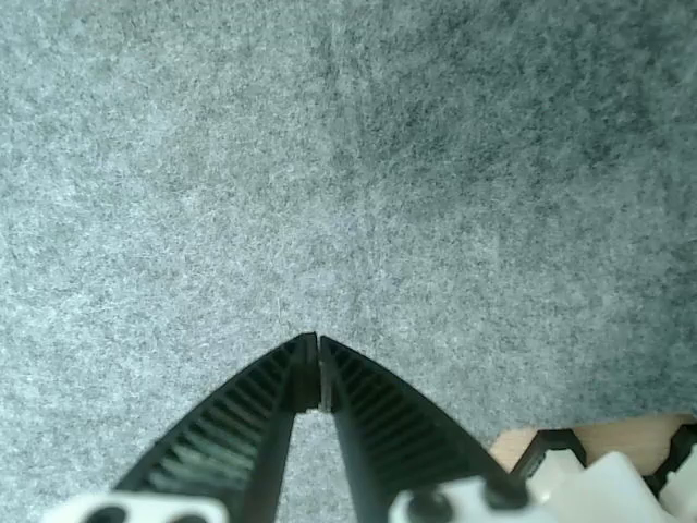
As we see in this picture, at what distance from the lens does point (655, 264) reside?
0.576 ft

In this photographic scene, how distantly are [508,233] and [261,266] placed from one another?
92 mm

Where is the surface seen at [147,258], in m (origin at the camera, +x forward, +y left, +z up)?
(0.194, 0.078, 0.002)

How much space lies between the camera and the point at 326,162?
176mm

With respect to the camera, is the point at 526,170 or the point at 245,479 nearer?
the point at 245,479

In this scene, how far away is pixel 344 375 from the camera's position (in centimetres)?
11.5

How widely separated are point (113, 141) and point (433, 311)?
0.442 ft

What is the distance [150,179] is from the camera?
7.27 inches

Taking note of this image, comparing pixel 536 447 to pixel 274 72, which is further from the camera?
pixel 536 447

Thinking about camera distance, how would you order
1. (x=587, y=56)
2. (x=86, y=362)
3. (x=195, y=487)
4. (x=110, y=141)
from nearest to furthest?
(x=195, y=487)
(x=587, y=56)
(x=110, y=141)
(x=86, y=362)

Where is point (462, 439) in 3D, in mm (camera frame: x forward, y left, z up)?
(90, -21, -32)

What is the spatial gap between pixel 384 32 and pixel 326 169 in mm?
49

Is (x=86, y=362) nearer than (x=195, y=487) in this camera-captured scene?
No

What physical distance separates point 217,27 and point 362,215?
0.263 ft

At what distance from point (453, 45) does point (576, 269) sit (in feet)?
0.293

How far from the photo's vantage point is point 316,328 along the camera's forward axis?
0.640ft

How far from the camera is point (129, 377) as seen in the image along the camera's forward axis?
212 mm

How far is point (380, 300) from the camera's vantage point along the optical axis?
18.9cm

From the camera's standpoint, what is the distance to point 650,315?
18.1cm

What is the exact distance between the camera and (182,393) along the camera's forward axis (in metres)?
0.212

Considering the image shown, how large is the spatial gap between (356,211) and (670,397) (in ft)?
0.456

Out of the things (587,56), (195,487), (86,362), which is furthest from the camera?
(86,362)

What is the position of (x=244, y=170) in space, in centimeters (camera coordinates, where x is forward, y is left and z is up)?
(17.9, 3.7, 3.4)
